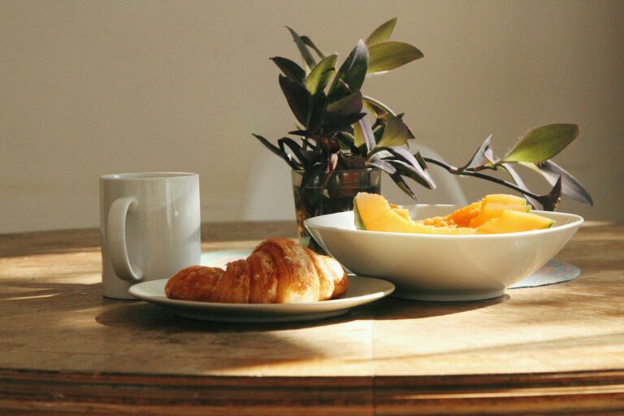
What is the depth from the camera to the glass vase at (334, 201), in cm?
106.0
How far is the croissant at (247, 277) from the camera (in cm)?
85.5
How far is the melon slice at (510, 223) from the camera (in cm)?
94.3
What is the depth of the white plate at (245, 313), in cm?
85.1
